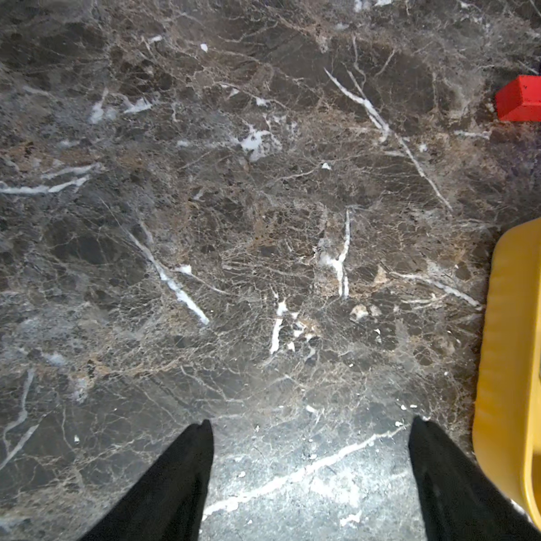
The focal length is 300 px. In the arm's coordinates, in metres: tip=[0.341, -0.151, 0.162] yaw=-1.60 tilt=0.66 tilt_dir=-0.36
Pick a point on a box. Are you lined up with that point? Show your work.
Box: pixel (503, 374)
Where the gripper would land if lowered vertically: (260, 361)
Gap right in the image ≈ 0.189 m
Gap up in the image ≈ -0.011 m
Image right, in the arm's axes = (cos(yaw), sin(yaw)) = (cos(-1.60), sin(-1.60)) = (-0.029, -1.000)
Image up, in the arm's axes = (-sin(yaw), cos(yaw)) = (1.000, -0.029)
Move = gap right × image right + gap up × image up = 0.189 × (-0.029, -1.000) + (-0.011) × (1.000, -0.029) = (-0.016, -0.189) m
New position = tip + move = (0.341, -0.151) + (-0.016, -0.189) = (0.325, -0.340) m
Distance to move = √((-0.016)² + (-0.189)²) = 0.190 m
Lined up (within 0.02 m)? 0.190 ≥ 0.02, so no
